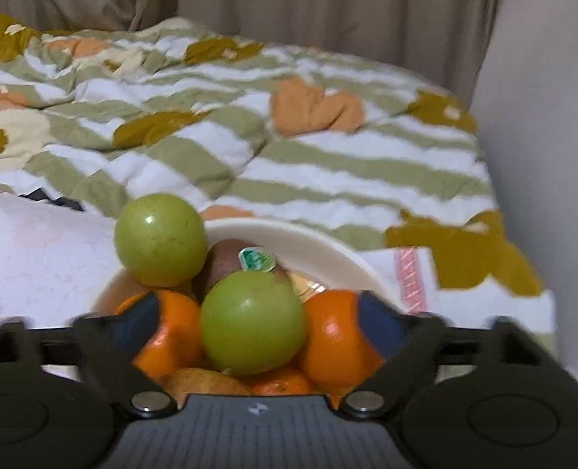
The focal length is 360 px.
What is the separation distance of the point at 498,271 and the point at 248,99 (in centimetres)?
55.7

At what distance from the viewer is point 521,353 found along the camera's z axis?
0.249 feet

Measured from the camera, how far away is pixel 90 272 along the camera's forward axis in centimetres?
24.5

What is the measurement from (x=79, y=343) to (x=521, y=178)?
3.122 feet

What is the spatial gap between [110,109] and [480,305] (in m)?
0.782

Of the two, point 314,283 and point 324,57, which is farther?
point 324,57

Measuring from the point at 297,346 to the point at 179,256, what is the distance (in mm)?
78

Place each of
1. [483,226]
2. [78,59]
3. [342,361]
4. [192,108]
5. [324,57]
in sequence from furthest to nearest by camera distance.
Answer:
[324,57], [78,59], [192,108], [483,226], [342,361]

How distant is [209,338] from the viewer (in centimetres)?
16.8

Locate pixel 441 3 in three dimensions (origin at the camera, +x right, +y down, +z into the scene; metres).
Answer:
(0.543, -0.767, 0.985)

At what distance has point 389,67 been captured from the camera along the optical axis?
106.1cm

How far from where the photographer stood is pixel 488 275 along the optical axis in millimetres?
387

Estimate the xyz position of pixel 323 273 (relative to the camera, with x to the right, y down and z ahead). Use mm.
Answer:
(24, 27, 251)

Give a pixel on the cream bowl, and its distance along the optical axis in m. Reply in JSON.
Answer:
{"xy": [330, 246], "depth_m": 0.247}

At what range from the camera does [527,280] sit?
384mm

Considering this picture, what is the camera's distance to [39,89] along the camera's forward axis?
0.739 metres

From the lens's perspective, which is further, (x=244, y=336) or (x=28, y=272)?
(x=28, y=272)

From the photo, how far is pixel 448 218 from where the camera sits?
584 mm
